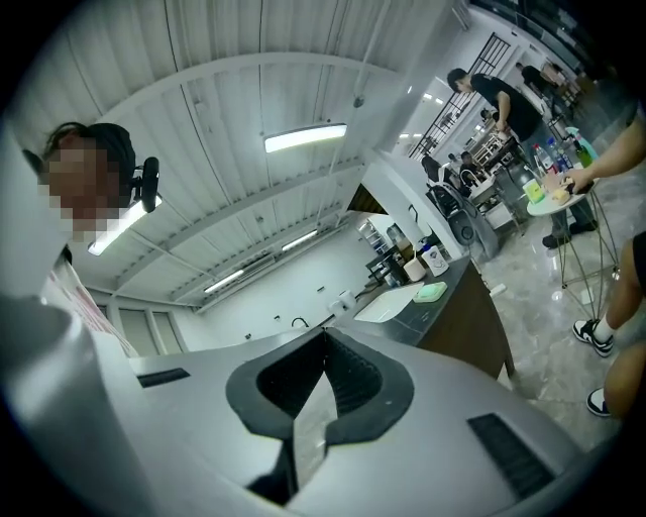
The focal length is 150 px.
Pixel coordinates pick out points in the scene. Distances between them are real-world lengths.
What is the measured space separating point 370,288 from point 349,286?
0.697 metres

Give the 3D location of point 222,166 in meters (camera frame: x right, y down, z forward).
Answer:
(-1.266, -1.077, 1.538)

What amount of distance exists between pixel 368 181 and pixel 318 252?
8.888ft

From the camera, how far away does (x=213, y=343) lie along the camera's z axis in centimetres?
359.0

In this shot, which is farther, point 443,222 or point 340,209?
point 340,209

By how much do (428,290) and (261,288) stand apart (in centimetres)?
465.0

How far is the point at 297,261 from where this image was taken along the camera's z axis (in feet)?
16.011

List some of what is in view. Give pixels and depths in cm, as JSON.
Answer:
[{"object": "soap", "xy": [431, 292], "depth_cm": 45.2}]

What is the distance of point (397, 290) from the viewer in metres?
0.818

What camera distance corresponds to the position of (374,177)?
134.96 inches

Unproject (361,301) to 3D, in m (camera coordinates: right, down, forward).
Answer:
(0.288, 0.376, 1.125)

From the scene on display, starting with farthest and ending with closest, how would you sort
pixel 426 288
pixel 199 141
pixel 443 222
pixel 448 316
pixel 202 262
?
pixel 202 262, pixel 443 222, pixel 199 141, pixel 426 288, pixel 448 316

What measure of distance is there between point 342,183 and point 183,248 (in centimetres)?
375.7

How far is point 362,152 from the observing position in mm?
2878

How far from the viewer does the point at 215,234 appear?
8.141ft

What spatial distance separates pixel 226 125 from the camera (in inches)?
45.33

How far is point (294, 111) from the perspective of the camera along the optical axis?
144.9 cm

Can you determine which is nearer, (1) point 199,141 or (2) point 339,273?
(1) point 199,141
